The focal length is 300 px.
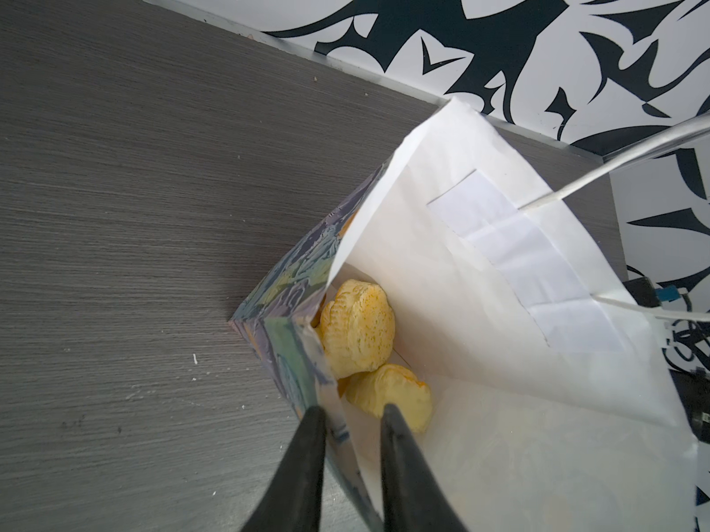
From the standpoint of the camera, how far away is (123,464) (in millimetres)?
250

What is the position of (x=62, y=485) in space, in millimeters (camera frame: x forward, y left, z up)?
(231, 235, -165)

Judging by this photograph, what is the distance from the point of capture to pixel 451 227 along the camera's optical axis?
174 mm

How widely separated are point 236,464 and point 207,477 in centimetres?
2.6

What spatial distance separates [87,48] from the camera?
28.3cm

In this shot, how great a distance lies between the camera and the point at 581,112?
1.837 ft

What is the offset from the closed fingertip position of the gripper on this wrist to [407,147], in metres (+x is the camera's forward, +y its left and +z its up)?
(0.017, -0.023, 0.091)

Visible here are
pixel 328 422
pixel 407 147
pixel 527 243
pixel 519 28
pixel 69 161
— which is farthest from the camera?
pixel 519 28

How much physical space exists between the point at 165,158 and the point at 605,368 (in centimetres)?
39.5

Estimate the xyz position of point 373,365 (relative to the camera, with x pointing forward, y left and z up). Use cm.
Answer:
(23.2, -1.4, -7.2)

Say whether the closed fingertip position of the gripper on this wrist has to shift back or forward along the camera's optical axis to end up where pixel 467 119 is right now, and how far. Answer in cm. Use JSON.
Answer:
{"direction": "forward", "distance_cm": 2.6}

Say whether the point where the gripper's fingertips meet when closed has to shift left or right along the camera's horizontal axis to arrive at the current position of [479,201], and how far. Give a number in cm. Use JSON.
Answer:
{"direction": "right", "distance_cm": 6.6}

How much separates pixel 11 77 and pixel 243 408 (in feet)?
1.183

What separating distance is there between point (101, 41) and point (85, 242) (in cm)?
20.0

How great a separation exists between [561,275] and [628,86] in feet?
1.865

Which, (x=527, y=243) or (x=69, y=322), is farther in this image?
(x=69, y=322)

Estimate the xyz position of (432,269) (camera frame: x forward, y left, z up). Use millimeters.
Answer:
(210, -54, -2)

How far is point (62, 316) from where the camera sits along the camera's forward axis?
0.805ft

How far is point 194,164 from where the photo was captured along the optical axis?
31.2cm

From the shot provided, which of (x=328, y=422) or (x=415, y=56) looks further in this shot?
(x=415, y=56)

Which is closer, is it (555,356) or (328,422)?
(328,422)

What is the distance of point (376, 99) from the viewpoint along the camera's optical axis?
1.455ft

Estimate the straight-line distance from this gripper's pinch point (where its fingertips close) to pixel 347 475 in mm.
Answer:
13

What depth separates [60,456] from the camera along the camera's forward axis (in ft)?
0.764

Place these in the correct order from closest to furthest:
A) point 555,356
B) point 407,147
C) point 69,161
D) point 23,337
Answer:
point 407,147 < point 555,356 < point 23,337 < point 69,161

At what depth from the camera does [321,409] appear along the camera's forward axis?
3.57 inches

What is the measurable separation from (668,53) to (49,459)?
86.1cm
